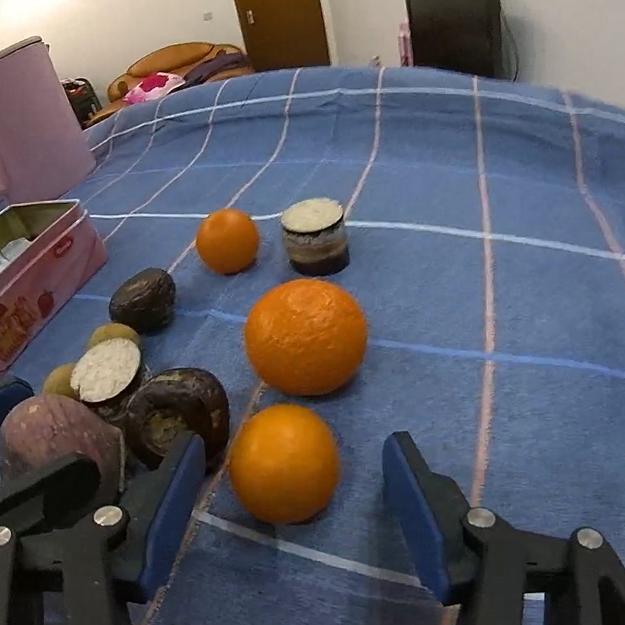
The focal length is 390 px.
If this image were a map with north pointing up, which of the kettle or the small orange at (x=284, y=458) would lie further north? the kettle
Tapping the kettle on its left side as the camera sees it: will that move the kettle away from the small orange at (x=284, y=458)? no
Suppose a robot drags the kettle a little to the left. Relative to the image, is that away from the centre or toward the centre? away from the centre
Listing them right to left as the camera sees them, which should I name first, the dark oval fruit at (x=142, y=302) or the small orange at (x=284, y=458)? the small orange
